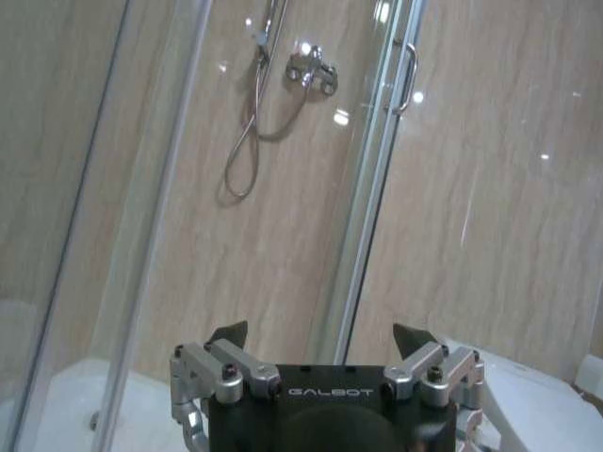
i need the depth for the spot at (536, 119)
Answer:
1272 millimeters.
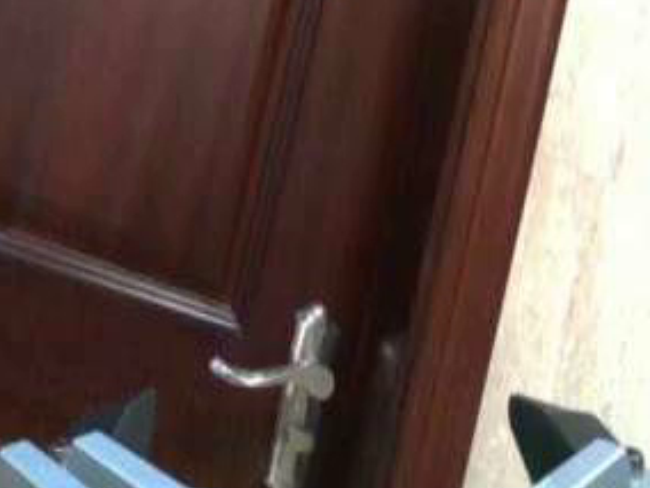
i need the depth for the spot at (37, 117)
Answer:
641 millimeters.
